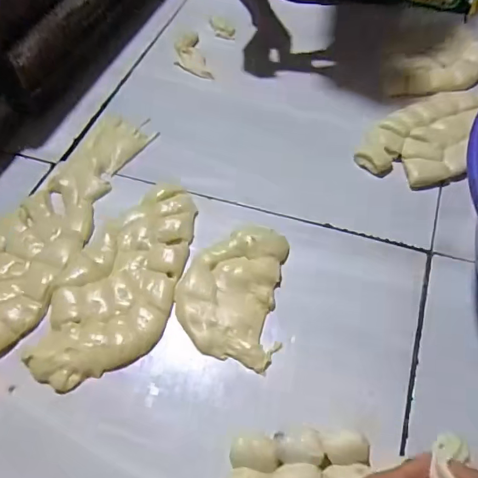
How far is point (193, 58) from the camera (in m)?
0.710
